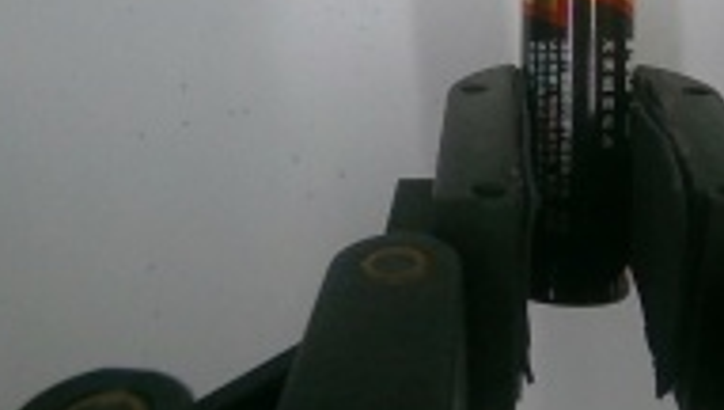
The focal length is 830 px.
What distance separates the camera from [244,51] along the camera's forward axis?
0.144 metres

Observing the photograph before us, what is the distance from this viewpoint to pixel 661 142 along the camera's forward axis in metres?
0.084

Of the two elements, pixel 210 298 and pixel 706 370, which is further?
pixel 210 298

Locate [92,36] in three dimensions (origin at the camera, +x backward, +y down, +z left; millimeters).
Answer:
(-148, -29, 45)

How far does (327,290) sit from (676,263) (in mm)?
33

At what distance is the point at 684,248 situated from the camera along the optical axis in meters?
0.074

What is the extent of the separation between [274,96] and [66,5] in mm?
39

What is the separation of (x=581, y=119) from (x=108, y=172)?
89 mm

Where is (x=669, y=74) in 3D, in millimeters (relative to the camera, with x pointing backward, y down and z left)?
(-101, -17, -40)

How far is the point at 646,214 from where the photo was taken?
0.089m

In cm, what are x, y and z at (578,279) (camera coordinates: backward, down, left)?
(-9.9, 0.9, -2.6)

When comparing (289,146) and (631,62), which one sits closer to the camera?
(631,62)

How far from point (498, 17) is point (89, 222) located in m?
0.079

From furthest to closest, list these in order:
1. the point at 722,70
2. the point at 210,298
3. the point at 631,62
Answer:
the point at 210,298, the point at 722,70, the point at 631,62

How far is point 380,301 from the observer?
2.72 inches

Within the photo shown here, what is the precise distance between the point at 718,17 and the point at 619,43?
47mm

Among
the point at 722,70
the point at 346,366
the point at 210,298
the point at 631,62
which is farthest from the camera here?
the point at 210,298

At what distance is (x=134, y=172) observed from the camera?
0.494 feet

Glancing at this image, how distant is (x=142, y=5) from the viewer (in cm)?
14.6

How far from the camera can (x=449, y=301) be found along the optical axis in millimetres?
68

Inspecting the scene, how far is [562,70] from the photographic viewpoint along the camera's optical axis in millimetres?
96

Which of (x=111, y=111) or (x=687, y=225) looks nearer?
(x=687, y=225)

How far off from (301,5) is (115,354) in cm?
6.9
